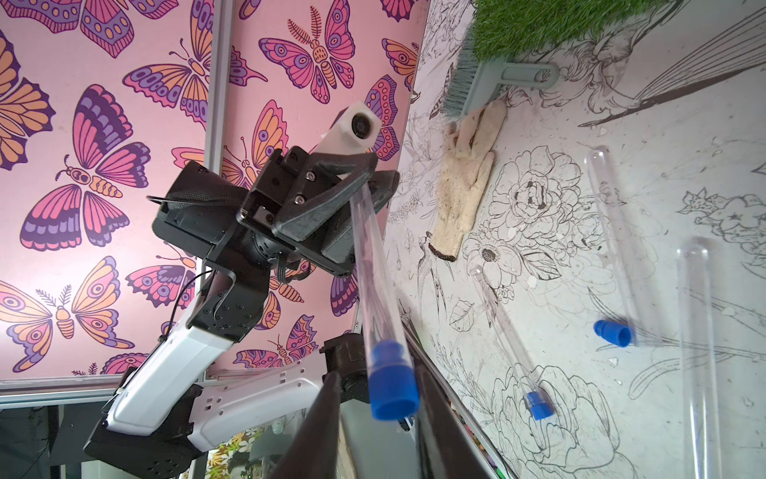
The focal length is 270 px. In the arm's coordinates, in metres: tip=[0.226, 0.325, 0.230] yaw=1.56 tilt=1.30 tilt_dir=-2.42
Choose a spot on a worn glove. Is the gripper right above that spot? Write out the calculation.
Worn glove: pixel (464, 182)
Spot straight below the gripper: (694, 368)
Gap right in the picture ≈ -0.165 m
Gap up in the picture ≈ 0.209 m
Picture right, in the arm's axes = (cos(yaw), sin(yaw)) = (cos(1.56), sin(1.56)) = (0.011, 1.000)
Picture up, in the arm's axes = (-sin(yaw), cos(yaw)) = (-1.000, 0.011)
Move = gap right * picture right + gap up * picture up = -0.165 * (0.011, 1.000) + 0.209 * (-1.000, 0.011) = (-0.211, -0.163) m
Goal = tip + move = (0.226, 0.325) + (-0.211, -0.163) = (0.015, 0.162) m
Length of the move = sqrt((-0.211)^2 + (-0.163)^2) = 0.267 m
Lined up (within 0.02 m)? 0.267 >= 0.02, so no
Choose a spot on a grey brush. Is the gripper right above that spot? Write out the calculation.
Grey brush: pixel (488, 78)
Spot straight below the gripper: (694, 368)
Gap right in the picture ≈ -0.105 m
Gap up in the picture ≈ 0.329 m
Picture right, in the arm's axes = (cos(yaw), sin(yaw)) = (cos(1.56), sin(1.56)) = (0.011, 1.000)
Picture up, in the arm's axes = (-sin(yaw), cos(yaw)) = (-1.000, 0.011)
Move = gap right * picture right + gap up * picture up = -0.105 * (0.011, 1.000) + 0.329 * (-1.000, 0.011) = (-0.330, -0.101) m
Goal = tip + move = (0.226, 0.325) + (-0.330, -0.101) = (-0.104, 0.224) m
Length of the move = sqrt((-0.330)^2 + (-0.101)^2) = 0.345 m
Lined up (within 0.02 m)? 0.345 >= 0.02, so no
